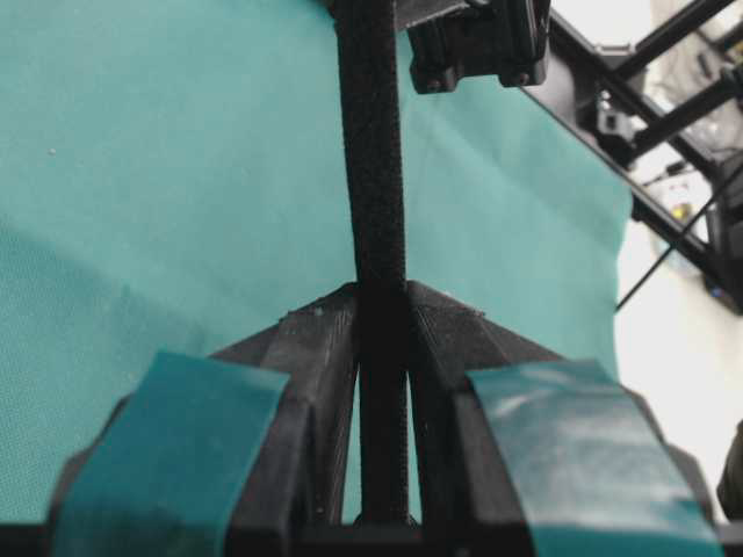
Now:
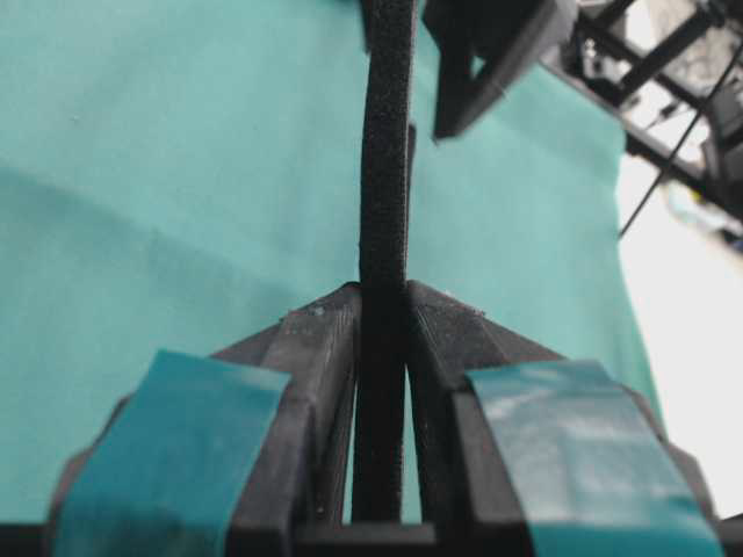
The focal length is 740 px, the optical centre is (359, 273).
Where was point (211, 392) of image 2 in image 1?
on the gripper
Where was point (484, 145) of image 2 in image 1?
[487, 202]
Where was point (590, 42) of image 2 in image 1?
[606, 94]
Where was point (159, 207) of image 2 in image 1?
[134, 255]
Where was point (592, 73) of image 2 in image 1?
[605, 128]
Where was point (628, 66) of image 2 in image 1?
[642, 124]
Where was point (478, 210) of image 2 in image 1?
[474, 274]
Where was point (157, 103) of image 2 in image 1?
[145, 137]
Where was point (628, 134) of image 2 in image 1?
[636, 197]
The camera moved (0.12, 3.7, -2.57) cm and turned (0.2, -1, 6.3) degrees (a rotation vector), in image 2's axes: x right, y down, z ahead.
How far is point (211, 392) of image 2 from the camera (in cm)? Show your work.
In image 1: it moves with the camera, so can't triangulate
Estimated depth ≈ 8.2 cm
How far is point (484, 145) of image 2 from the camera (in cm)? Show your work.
In image 1: (487, 202)
Lens distortion: small
Corrected for the turn = (487, 202) rotated by (-0.2, 1, -6.3) degrees = (492, 190)
Shift in y = 190 - 145 = 45 px
Pixels from centre = 190 - 273 = -83 px
Depth = (focal length * move down - pixels from centre * move ahead) / shift = (740 * 3.7 - (-83) * (-2.57)) / 45 = (2738 - 213.31) / 45 = 2524.69 / 45 = 56.1 cm
